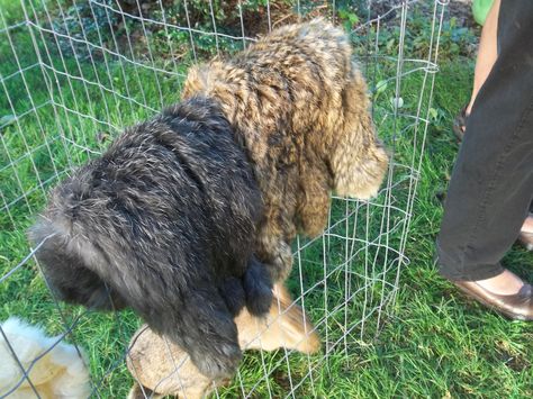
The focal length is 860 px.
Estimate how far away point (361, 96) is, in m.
1.834
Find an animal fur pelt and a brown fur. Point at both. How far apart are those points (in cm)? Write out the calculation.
Animal fur pelt: at (164, 232), depth: about 156.0 cm
Brown fur: at (298, 127), depth: about 176.1 cm
Offset across the image: about 32.4 cm
Depth offset = 176.1 - 156.0 = 20.1 cm
Distance = sqrt(offset across the image^2 + depth offset^2) = sqrt(32.4^2 + 20.1^2) = 38.1 cm
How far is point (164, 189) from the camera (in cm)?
159.0
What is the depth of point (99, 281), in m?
1.568
